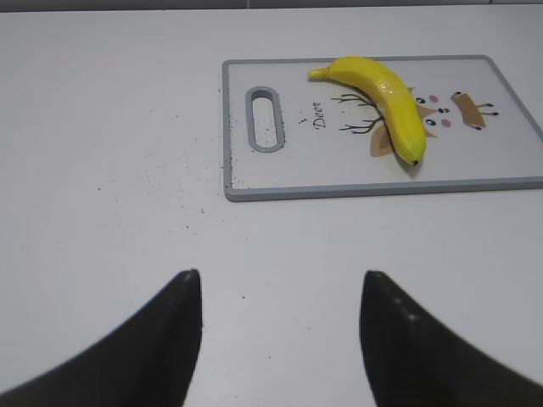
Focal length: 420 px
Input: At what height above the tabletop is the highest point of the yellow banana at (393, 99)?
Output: Approx. 3.8 centimeters
